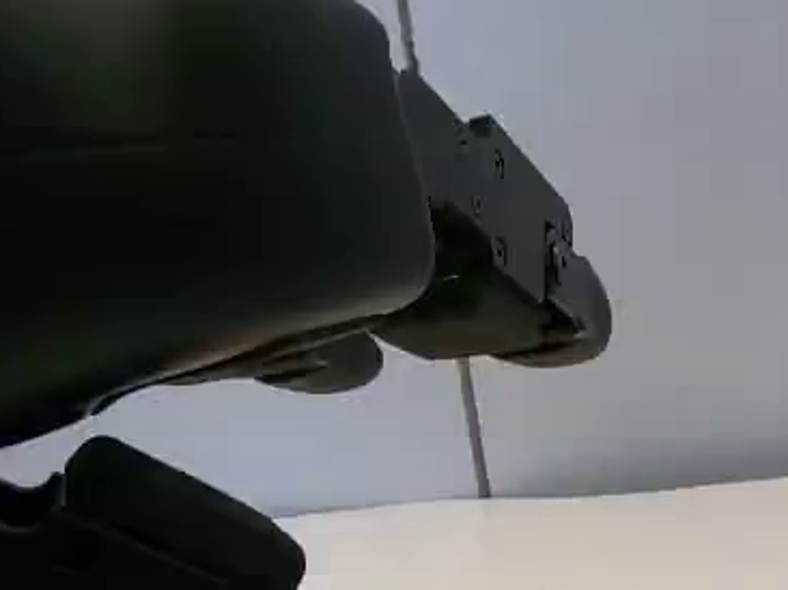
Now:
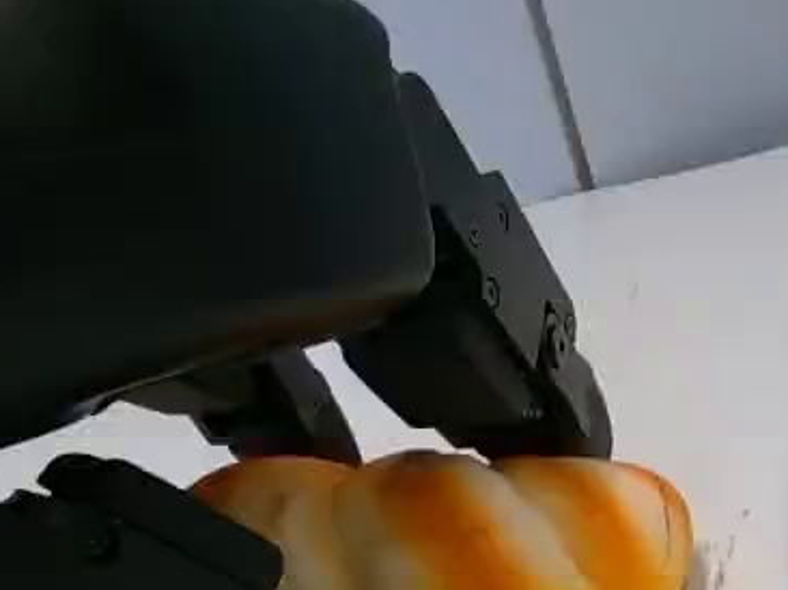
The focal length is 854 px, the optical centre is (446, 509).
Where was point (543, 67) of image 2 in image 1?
[462, 401]
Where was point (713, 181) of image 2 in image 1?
[589, 511]
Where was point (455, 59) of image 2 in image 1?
[394, 383]
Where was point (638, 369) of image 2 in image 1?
out of view
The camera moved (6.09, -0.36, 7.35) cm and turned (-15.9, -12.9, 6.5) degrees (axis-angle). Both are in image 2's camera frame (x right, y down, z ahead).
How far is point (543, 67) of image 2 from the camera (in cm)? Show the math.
Match in image 1: (462, 401)
Lens distortion: small
With the camera's turn undone = (462, 401) rotated by (15.9, 12.9, -6.5) degrees = (640, 124)
Parallax in x = 640 − 543 = 97 px
Pixels from centre = 640 − 446 = 194 px
Depth = (focal length × move right − pixels from centre × move ahead) ÷ parallax = (854 × 6.09 − 194 × 7.35) ÷ 97 = (5200.86 − 1425.9) ÷ 97 = 3774.96 ÷ 97 = 38.9 cm
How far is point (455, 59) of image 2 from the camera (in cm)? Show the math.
Match in image 1: (394, 383)
Lens distortion: small
With the camera's turn undone = (394, 383) rotated by (15.9, 12.9, -6.5) degrees = (562, 116)
Parallax in x = 562 − 455 = 107 px
Pixels from centre = 562 − 446 = 116 px
Depth = (focal length × move right − pixels from centre × move ahead) ÷ parallax = (854 × 6.09 − 116 × 7.35) ÷ 107 = (5200.86 − 852.6) ÷ 107 = 4348.26 ÷ 107 = 40.6 cm
